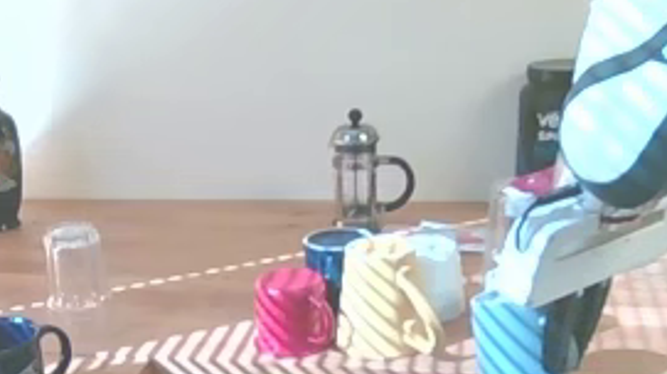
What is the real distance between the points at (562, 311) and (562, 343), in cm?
3.5
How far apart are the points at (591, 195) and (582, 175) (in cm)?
1.7
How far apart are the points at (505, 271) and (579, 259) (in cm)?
6.5
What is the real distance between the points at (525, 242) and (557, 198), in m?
0.043
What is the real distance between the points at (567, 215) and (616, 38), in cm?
14.0
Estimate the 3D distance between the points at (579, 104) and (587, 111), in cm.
1.0
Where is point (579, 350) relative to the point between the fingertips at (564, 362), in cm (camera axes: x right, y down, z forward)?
0.8, -1.2, -1.6
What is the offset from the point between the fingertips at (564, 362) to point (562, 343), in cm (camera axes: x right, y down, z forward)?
-1.1, -1.9, -2.3
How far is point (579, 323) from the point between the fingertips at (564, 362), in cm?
5.3
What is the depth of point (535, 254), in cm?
77.3
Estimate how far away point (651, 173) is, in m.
0.625
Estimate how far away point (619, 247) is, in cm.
83.2
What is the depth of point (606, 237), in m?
0.819
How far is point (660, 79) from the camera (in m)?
0.601
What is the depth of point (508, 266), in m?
0.795
